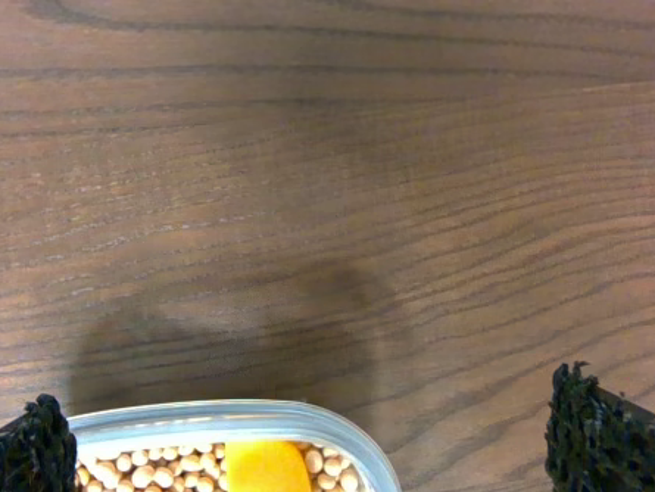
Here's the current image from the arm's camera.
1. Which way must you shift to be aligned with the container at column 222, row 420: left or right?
Left for the container at column 222, row 420.
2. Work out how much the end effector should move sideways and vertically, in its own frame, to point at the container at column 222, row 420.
The gripper should go 0.025 m left and 0.043 m down.
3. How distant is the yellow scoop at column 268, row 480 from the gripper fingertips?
Distance is 0.083 m.
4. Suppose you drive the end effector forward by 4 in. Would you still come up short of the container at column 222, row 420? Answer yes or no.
No.
